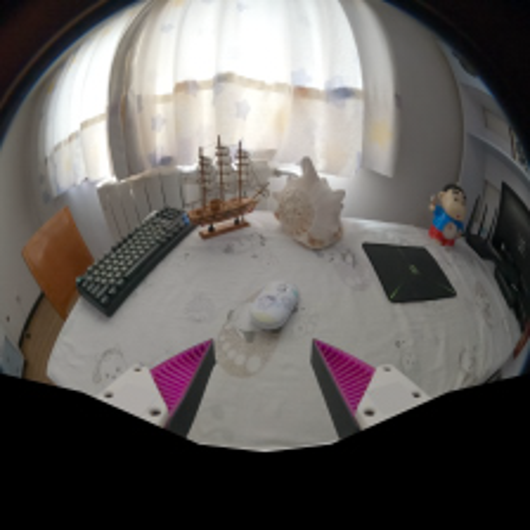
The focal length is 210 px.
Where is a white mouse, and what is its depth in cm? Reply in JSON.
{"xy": [275, 304], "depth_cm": 30.9}
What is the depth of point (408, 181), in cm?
68.9
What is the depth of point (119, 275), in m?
0.327
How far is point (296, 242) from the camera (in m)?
0.488
